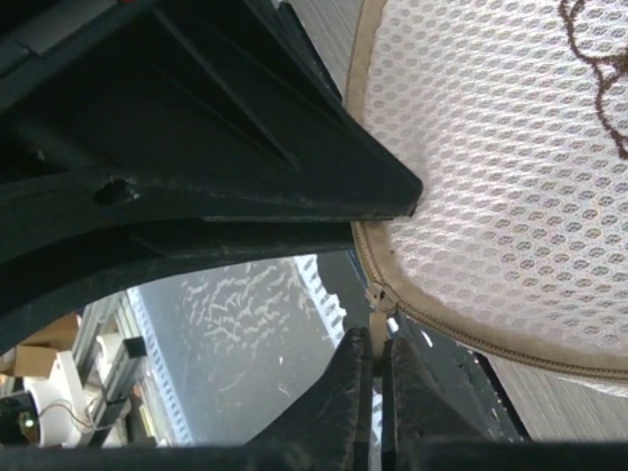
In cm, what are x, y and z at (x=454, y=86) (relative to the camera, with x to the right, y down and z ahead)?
(4.2, -4.4, 17.1)

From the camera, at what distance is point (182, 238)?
0.155 metres

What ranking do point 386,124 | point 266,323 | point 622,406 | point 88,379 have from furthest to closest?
1. point 88,379
2. point 266,323
3. point 622,406
4. point 386,124

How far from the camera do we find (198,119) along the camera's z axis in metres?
0.143

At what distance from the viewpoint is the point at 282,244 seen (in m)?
0.162

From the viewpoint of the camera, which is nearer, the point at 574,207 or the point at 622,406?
the point at 574,207

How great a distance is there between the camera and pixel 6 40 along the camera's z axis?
125mm

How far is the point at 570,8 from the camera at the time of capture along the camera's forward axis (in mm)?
159

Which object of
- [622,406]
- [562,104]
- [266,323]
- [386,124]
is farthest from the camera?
[266,323]

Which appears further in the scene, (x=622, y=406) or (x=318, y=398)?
(x=622, y=406)

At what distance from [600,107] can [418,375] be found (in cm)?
9.2

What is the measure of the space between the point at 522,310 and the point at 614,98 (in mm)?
62

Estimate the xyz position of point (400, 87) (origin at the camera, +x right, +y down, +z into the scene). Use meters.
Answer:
(0.027, -0.045, 0.180)

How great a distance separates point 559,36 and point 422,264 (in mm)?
75

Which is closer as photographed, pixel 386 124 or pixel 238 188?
pixel 238 188

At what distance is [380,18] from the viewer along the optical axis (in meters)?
0.188

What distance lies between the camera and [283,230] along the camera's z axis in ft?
0.534

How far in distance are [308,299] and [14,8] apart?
0.384 metres

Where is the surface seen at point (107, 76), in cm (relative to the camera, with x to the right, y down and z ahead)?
(-4.4, -3.4, 13.4)

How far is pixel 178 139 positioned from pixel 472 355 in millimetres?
273

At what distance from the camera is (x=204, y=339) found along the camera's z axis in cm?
65.9

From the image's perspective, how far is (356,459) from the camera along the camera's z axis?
6.8 centimetres

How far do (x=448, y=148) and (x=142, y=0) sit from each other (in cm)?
8.6
